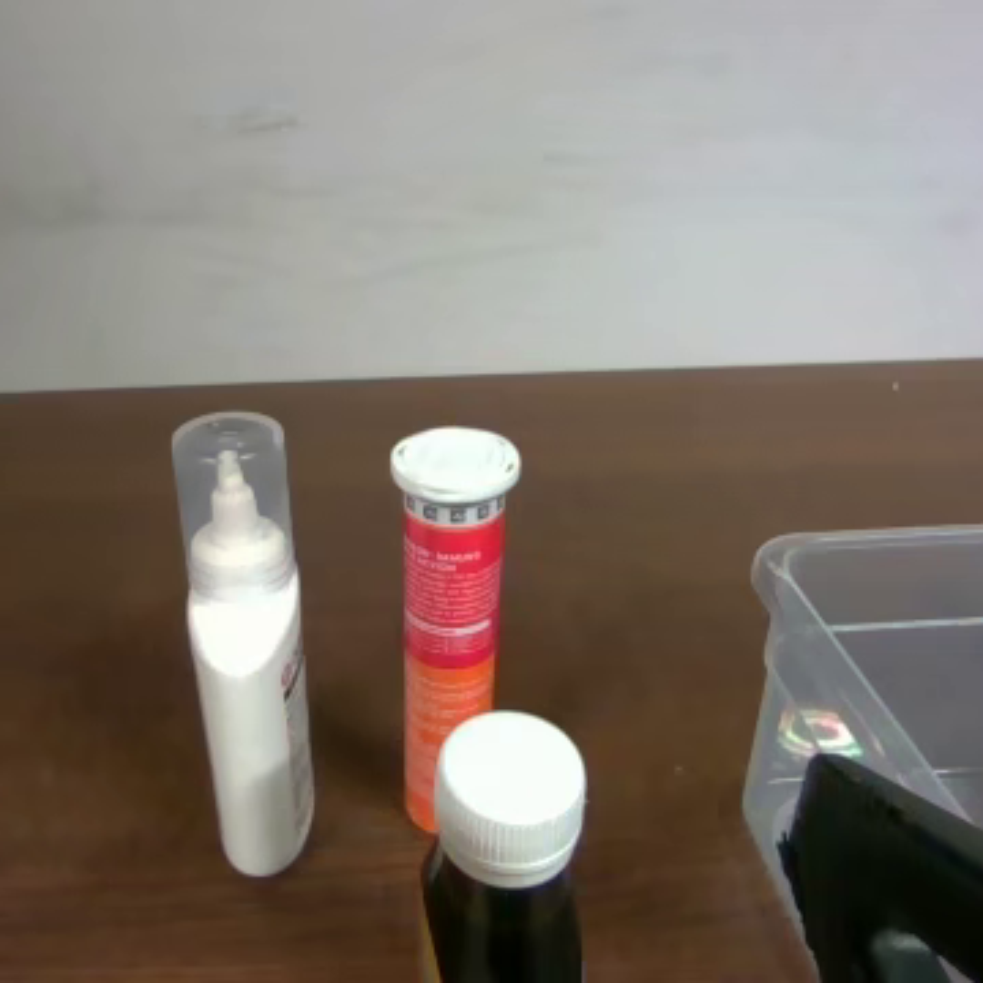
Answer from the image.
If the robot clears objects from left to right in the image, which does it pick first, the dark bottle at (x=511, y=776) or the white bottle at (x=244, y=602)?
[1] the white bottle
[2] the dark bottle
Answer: [1]
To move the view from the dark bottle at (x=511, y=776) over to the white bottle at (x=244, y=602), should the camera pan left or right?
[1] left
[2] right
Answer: [1]
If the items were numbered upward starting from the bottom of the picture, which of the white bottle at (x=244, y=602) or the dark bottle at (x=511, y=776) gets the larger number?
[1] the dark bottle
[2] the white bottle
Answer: [2]
